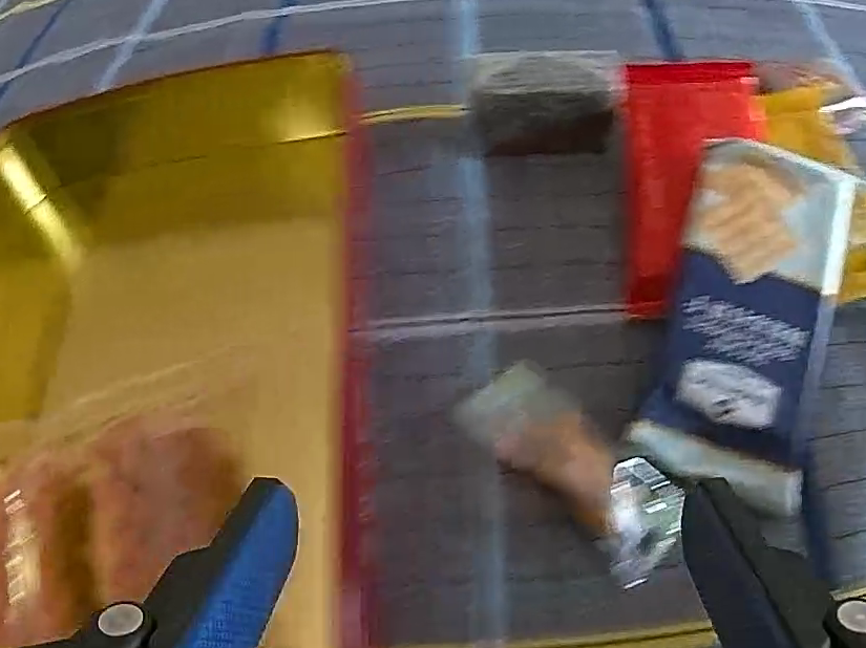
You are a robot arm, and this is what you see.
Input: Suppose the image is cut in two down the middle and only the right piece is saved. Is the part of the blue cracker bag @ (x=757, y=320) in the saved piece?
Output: yes
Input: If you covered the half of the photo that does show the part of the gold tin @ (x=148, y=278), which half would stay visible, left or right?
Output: right
